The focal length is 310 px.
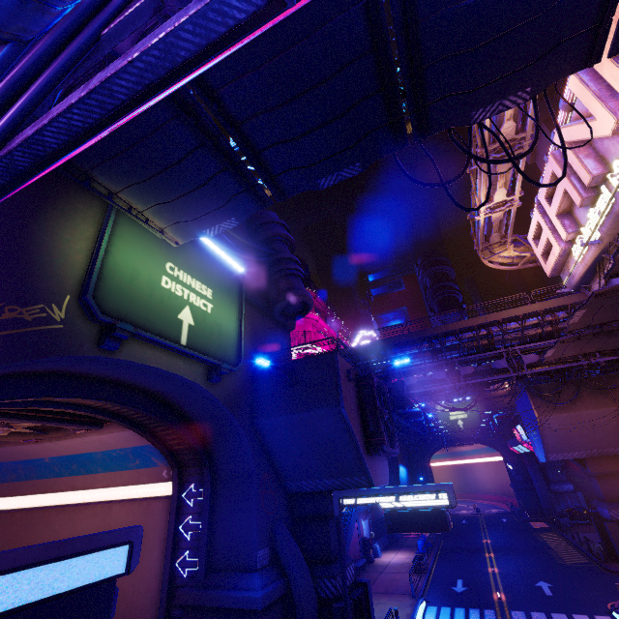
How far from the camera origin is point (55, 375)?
423 inches

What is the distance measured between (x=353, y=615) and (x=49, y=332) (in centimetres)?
1762

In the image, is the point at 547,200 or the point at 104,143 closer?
the point at 104,143

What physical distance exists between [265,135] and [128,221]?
6.61 meters

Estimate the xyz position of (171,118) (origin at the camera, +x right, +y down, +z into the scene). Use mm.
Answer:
(-3251, -4506, 7301)

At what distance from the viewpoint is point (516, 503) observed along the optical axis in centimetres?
5512

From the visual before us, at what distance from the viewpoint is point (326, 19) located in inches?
233

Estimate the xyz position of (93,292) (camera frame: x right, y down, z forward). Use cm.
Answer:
(-657, -51, 941)

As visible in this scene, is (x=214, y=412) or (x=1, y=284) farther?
(x=214, y=412)

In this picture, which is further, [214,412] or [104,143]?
[214,412]

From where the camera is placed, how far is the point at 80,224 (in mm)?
10305

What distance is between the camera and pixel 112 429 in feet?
54.6

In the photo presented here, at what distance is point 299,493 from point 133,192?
16481mm

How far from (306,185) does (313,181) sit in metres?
0.26

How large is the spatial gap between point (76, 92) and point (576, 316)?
15715mm

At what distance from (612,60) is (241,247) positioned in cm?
1768

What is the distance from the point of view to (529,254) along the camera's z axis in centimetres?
2750

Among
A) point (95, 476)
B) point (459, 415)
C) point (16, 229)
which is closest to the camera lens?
point (16, 229)

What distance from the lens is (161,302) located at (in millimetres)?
11742

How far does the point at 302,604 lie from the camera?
13469 mm

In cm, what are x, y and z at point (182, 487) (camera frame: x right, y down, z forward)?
(-681, 956, 1658)

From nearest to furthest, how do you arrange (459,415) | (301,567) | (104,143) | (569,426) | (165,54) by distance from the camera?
(165,54) < (104,143) < (301,567) < (569,426) < (459,415)

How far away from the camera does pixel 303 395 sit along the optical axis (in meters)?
15.5
